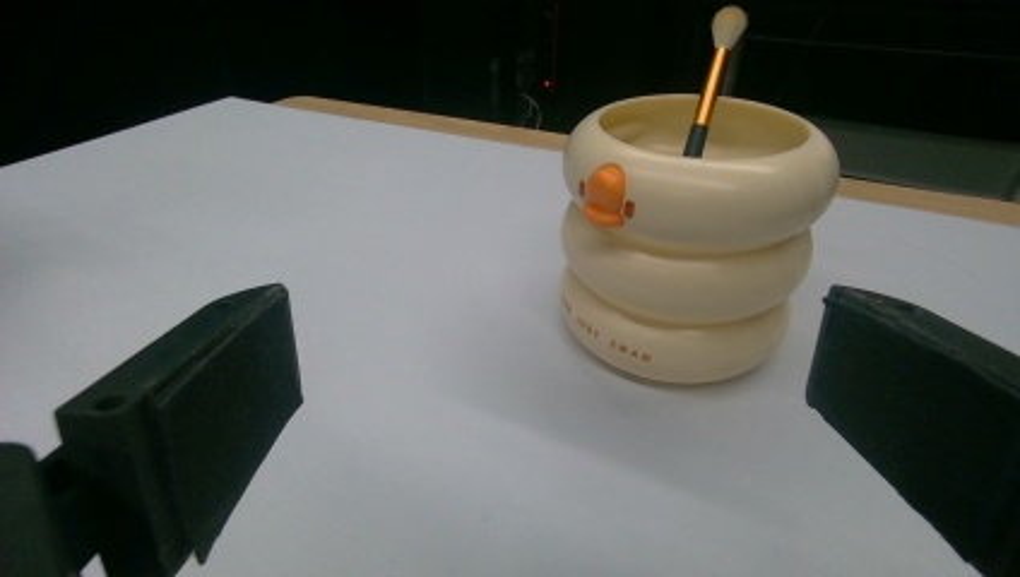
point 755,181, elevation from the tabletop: 3.7 inches
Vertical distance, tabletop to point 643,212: 3.3 inches
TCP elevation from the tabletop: 3.8 inches
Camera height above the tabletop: 6.5 inches
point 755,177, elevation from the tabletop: 3.8 inches
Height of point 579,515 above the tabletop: 0.0 inches
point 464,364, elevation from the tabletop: 0.0 inches
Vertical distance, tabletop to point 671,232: 3.1 inches
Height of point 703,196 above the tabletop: 3.6 inches
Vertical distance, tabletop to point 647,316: 1.5 inches
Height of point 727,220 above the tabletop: 3.3 inches
